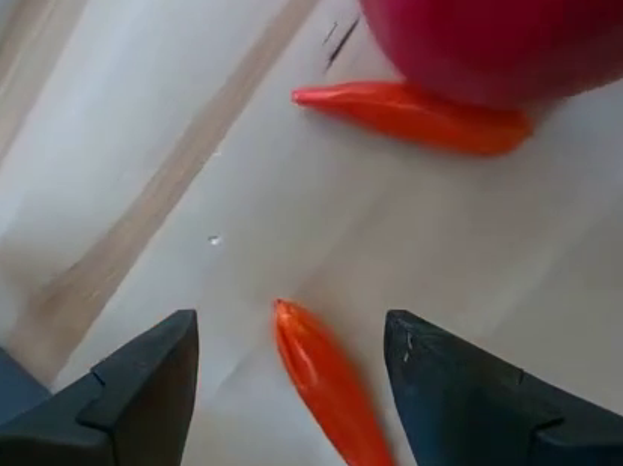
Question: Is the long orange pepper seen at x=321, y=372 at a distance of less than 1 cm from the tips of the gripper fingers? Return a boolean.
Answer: False

